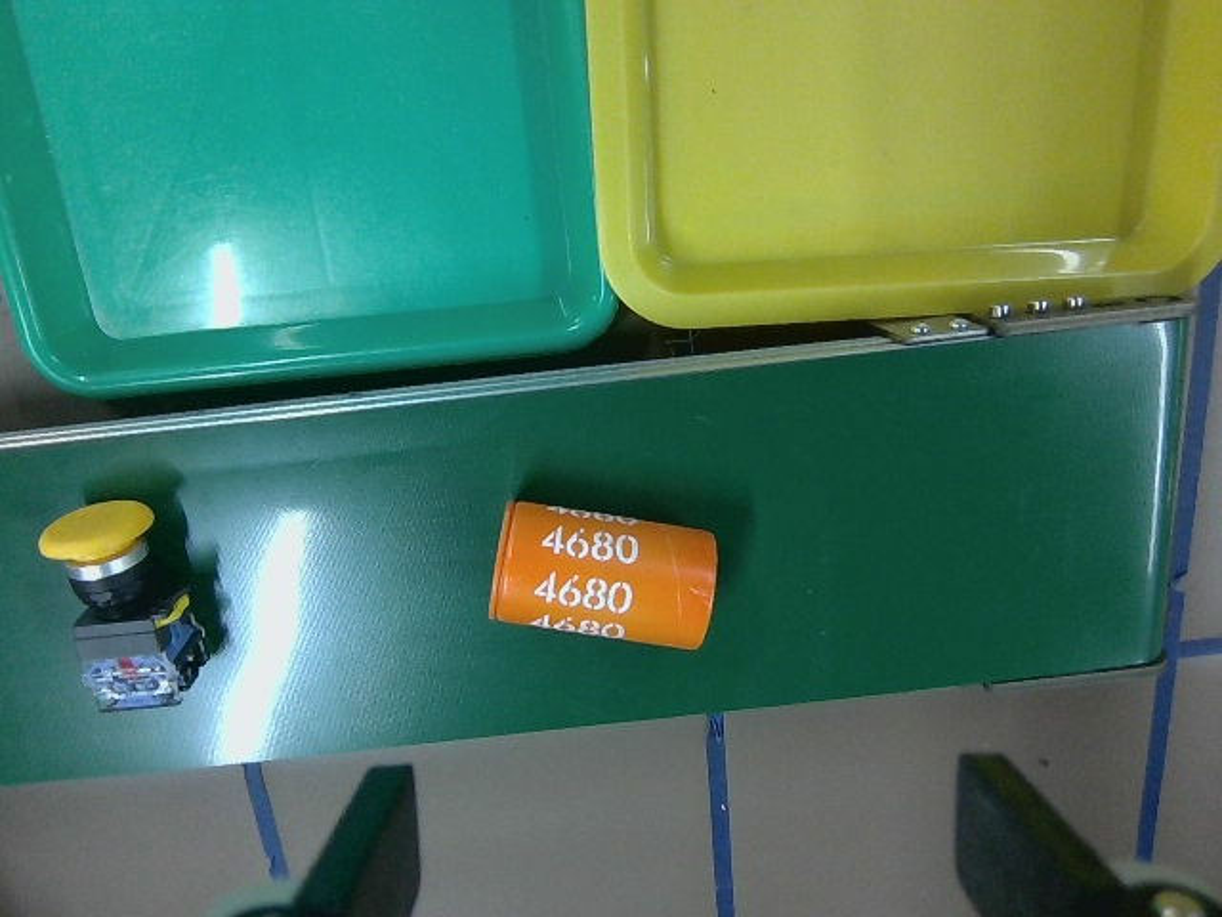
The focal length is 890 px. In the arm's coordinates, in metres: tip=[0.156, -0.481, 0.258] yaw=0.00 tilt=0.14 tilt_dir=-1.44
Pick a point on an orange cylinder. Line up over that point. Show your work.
Orange cylinder: pixel (596, 574)
Where the gripper would land: (636, 483)
Gap right in the image ≈ -0.016 m
Gap up in the image ≈ -0.027 m
Image right, in the arm's axes = (cos(yaw), sin(yaw)) = (cos(0.00), sin(0.00)) = (1.000, 0.000)
Image up, in the arm's axes = (-sin(yaw), cos(yaw)) = (0.000, 1.000)
Move = gap right × image right + gap up × image up = -0.016 × (1.000, 0.000) + (-0.027) × (0.000, 1.000) = (-0.016, -0.027) m
Target = tip + move = (0.156, -0.481) + (-0.016, -0.027) = (0.140, -0.508) m
Distance to move = √((-0.016)² + (-0.027)²) = 0.031 m
Lined up to begin with (within 0.02 m)? 0.031 ≥ 0.02, so no
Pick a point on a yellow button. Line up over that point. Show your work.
Yellow button: pixel (96, 533)
Where the gripper would land: (636, 483)
Gap right in the image ≈ -0.200 m
Gap up in the image ≈ -0.008 m
Image right, in the arm's axes = (cos(yaw), sin(yaw)) = (cos(0.00), sin(0.00)) = (1.000, 0.000)
Image up, in the arm's axes = (-sin(yaw), cos(yaw)) = (0.000, 1.000)
Move = gap right × image right + gap up × image up = -0.200 × (1.000, 0.000) + (-0.008) × (0.000, 1.000) = (-0.200, -0.008) m
Target = tip + move = (0.156, -0.481) + (-0.200, -0.008) = (-0.044, -0.489) m
Distance to move = √((-0.200)² + (-0.008)²) = 0.200 m
Lined up to begin with (within 0.02 m)? 0.200 ≥ 0.02, so no
